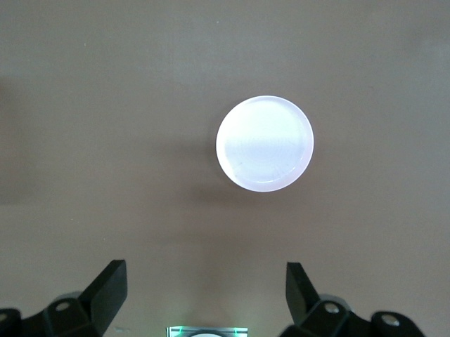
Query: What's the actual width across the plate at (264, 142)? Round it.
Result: Just about 18 cm.
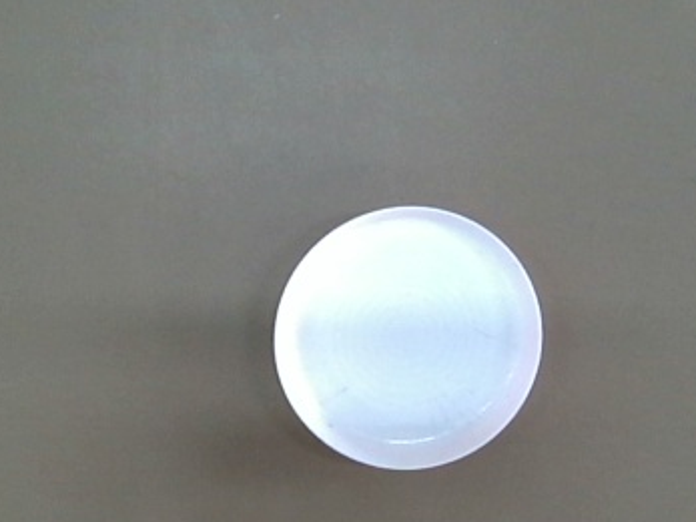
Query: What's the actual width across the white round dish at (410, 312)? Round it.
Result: Just about 18 cm.
